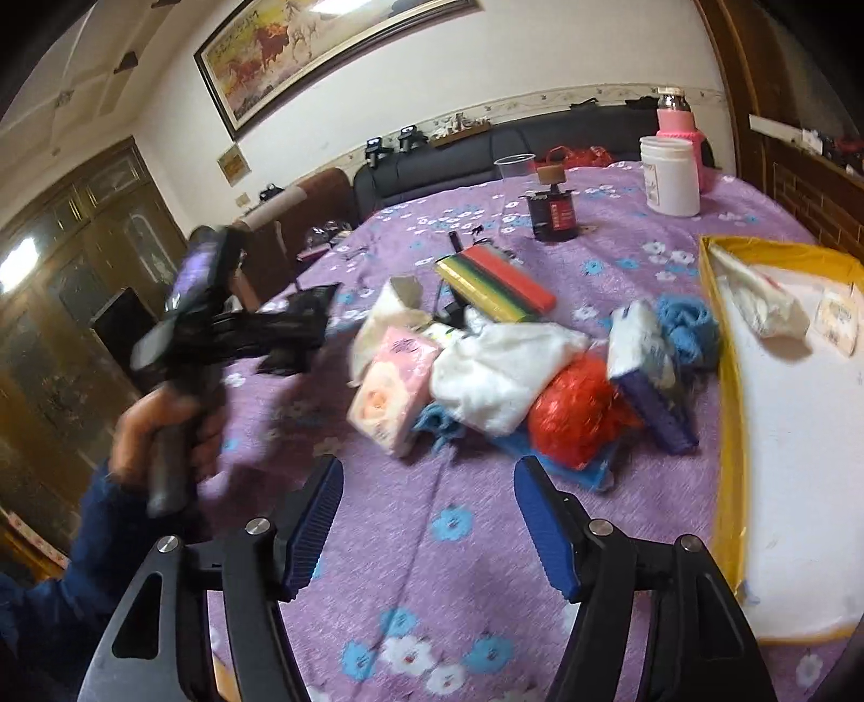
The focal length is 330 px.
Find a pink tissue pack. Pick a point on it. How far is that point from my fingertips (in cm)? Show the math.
Where the fingertips would meet: at (429, 465), depth ≈ 12.9 cm
Pink tissue pack: at (392, 389), depth ≈ 21.6 cm
Forward = object depth - fingertip depth = 21.6 - 12.9 = 8.7 cm
Right of the fingertips ≈ -2.3 cm
Down from the fingertips ≈ -2.6 cm
Straight-line distance = √(forward² + right² + down²) = √(8.7² + (-2.3)² + (-2.6)²) = 9.4 cm
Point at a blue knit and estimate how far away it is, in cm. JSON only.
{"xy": [689, 324], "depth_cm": 15.1}
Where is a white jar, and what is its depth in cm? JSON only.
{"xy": [670, 176], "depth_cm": 28.7}
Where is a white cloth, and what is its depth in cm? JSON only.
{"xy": [497, 368], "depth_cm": 16.7}
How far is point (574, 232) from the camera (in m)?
0.349
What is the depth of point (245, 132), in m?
1.660
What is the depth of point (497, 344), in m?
0.169
